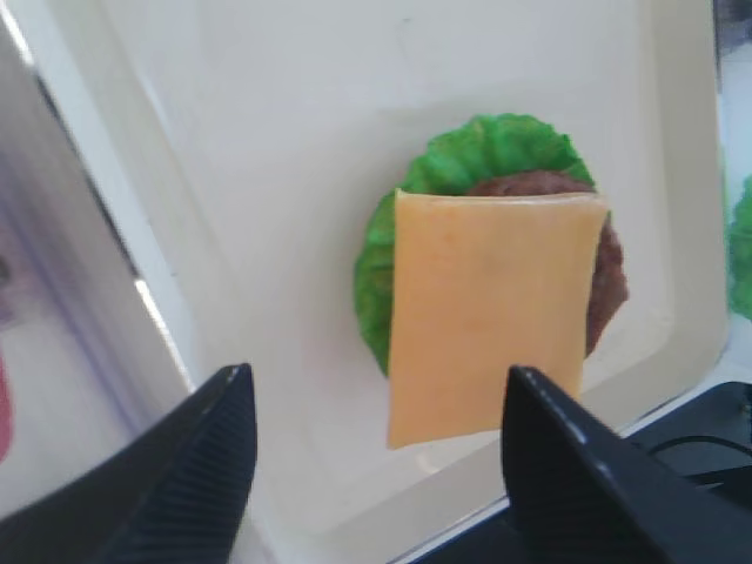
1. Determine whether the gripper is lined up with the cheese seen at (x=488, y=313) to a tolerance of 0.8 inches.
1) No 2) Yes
1
